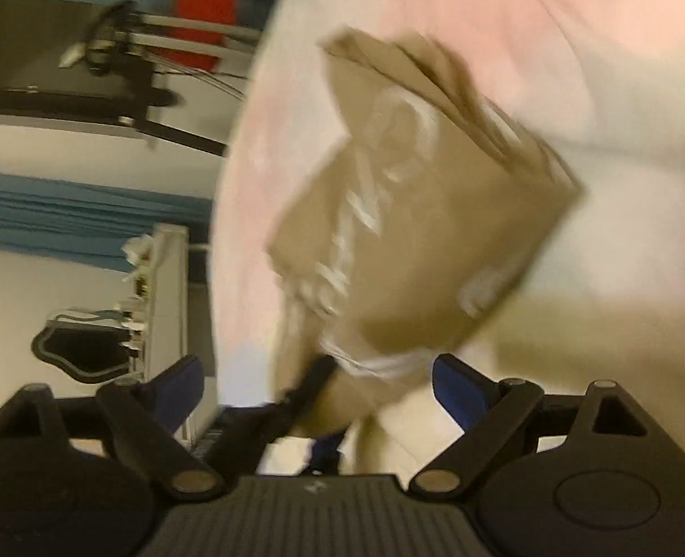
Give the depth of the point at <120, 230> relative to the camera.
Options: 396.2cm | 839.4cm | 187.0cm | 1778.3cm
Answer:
187.0cm
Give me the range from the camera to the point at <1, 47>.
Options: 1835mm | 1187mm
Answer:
1187mm
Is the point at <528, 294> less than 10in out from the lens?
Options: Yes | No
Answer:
Yes
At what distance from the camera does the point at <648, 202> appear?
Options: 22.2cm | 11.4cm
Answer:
11.4cm
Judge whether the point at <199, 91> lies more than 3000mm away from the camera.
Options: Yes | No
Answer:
No
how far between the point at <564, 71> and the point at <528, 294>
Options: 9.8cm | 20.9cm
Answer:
9.8cm
